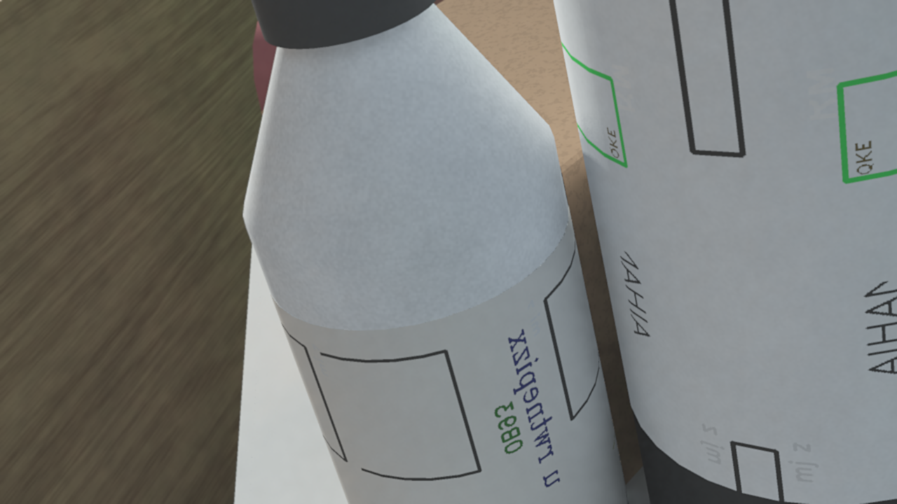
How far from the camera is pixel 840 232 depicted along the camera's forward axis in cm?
16.8

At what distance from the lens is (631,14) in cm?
16.3

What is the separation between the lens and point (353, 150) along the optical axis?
0.18 m

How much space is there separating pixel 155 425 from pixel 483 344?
0.79 metres

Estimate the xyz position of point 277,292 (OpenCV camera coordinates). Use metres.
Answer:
(-0.030, 0.007, 0.202)

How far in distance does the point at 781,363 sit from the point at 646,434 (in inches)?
1.76

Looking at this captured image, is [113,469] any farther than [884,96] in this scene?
Yes

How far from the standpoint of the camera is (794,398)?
0.19 meters

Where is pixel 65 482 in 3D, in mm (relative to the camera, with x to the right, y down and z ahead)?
(-274, 165, 838)

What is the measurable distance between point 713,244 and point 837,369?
2.8cm

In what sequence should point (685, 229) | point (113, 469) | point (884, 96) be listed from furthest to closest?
point (113, 469)
point (685, 229)
point (884, 96)

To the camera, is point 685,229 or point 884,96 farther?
point 685,229

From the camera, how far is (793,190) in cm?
16.5

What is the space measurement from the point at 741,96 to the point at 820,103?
0.01m

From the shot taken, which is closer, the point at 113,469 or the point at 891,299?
the point at 891,299

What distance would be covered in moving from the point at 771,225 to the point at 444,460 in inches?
2.81

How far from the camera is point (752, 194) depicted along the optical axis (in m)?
0.17

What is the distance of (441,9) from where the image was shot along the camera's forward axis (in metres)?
0.32

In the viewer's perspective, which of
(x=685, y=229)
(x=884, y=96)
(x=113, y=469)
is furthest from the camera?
(x=113, y=469)

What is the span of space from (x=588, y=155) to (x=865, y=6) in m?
0.06

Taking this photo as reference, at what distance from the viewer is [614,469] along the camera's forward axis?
0.23 meters

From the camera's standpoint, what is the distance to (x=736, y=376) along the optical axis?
0.619 ft

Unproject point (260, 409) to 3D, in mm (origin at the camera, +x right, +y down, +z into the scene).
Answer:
(-52, 44, 325)
